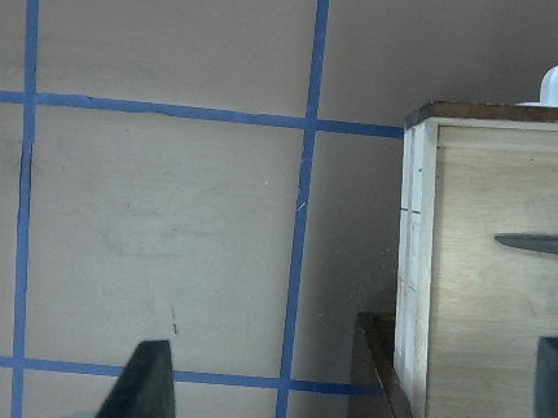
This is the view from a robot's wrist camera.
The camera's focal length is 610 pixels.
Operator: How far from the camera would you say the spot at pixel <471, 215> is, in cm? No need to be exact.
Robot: Around 41 centimetres
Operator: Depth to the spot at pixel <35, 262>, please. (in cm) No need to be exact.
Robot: Around 54 centimetres
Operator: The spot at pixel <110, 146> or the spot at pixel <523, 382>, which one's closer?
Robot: The spot at pixel <523, 382>
